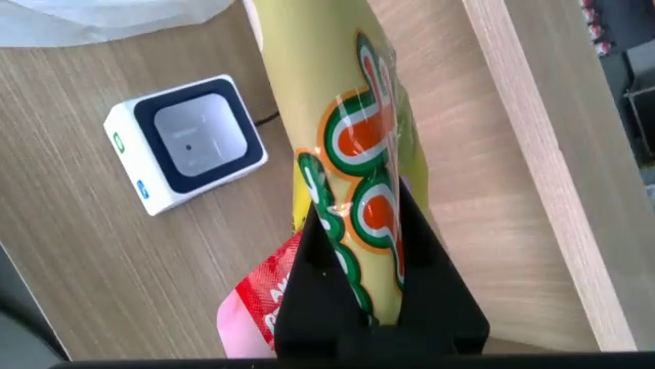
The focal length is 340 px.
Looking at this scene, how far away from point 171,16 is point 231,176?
0.18m

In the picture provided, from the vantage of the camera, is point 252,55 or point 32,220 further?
point 252,55

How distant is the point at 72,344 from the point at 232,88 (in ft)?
0.87

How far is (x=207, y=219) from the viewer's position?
1.133 feet

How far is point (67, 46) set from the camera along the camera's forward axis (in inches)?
11.76

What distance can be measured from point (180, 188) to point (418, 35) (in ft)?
0.99

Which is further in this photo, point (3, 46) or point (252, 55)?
point (252, 55)

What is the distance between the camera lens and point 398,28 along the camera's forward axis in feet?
1.29

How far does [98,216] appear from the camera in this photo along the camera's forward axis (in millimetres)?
294

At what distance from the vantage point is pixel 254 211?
375 mm

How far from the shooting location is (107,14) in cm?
31.1

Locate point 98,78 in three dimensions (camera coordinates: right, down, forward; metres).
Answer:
(-0.215, -0.099, 0.310)

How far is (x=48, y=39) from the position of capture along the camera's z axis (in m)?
0.29

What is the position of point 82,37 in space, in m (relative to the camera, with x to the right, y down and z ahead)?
(-0.228, -0.135, 0.306)

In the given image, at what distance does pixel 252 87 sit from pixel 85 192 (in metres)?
0.20

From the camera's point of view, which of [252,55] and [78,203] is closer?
[78,203]

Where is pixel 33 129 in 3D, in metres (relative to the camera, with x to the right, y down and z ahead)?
(-0.246, -0.045, 0.276)

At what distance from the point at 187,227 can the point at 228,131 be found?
0.10 m

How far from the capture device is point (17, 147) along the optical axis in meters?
0.27

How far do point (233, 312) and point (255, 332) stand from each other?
1.3cm

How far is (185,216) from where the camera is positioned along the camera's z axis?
0.33 m
